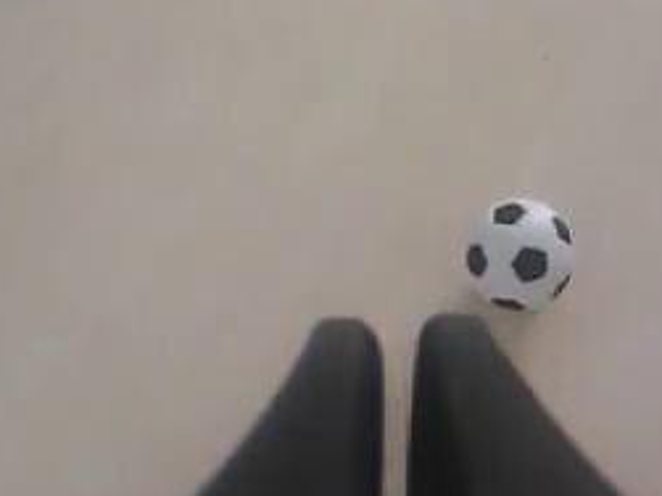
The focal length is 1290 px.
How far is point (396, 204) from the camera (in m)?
0.443
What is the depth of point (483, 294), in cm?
40.5
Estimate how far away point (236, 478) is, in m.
0.086
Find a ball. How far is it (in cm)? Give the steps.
Position in the image: (520, 254)
Endpoints: (519, 199), (519, 310)
Span in pixels = 310 - 199 = 111 px
Real span: about 3.4 cm
Distance from the camera = focal length * real span / span in pixels = 1290 * 3.4 / 111 = 39.5 cm
